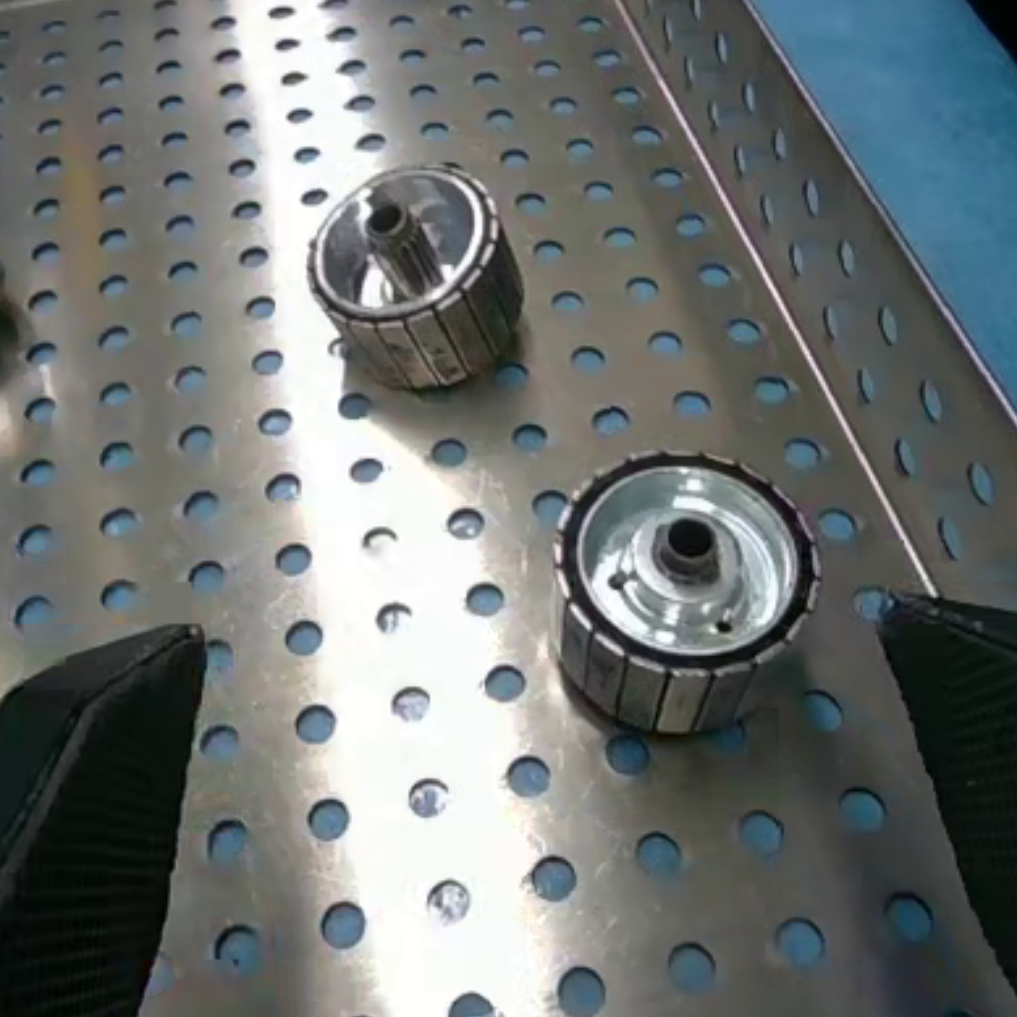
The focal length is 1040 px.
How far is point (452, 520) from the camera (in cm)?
18.3
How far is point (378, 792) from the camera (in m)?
0.156
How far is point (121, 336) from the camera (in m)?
0.214
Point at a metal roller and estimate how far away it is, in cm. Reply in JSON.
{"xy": [685, 562], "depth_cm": 14.2}
